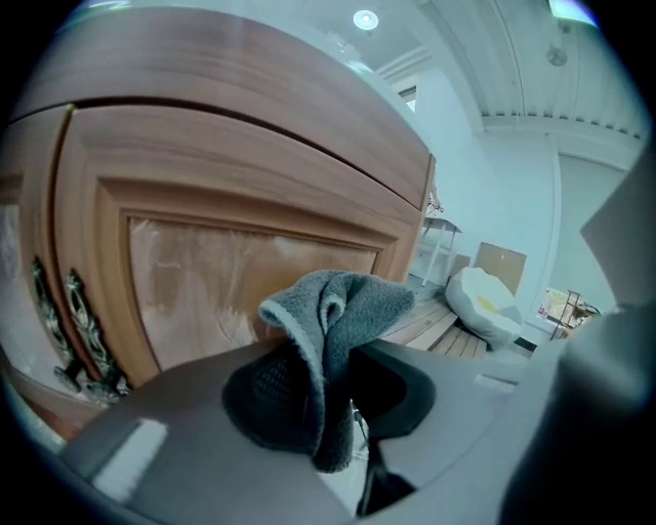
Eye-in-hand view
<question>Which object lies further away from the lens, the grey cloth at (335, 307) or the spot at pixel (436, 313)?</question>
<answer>The spot at pixel (436, 313).</answer>
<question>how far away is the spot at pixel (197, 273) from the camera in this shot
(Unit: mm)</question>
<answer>68 millimeters.</answer>
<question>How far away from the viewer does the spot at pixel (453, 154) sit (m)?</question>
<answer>1.766 meters.</answer>
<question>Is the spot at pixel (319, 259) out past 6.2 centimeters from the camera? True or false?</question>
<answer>True.</answer>
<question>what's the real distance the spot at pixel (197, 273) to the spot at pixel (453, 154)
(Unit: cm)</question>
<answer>317.9 centimeters.</answer>
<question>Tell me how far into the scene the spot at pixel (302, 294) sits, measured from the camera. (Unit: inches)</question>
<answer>3.5 inches.</answer>
